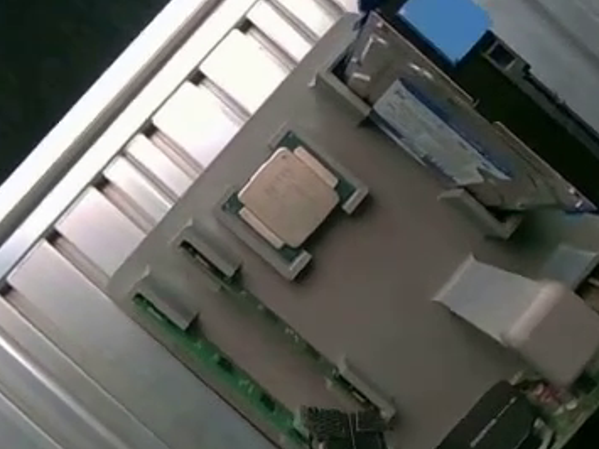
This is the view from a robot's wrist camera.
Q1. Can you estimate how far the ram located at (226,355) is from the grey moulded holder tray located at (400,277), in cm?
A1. 10.4 cm

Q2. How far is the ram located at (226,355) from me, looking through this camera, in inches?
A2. 14.5 in

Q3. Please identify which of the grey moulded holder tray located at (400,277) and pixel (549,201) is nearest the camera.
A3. pixel (549,201)

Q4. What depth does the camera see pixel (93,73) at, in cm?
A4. 119.8 cm

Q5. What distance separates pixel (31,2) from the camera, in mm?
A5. 1198 mm

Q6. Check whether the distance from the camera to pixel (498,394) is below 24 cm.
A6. no

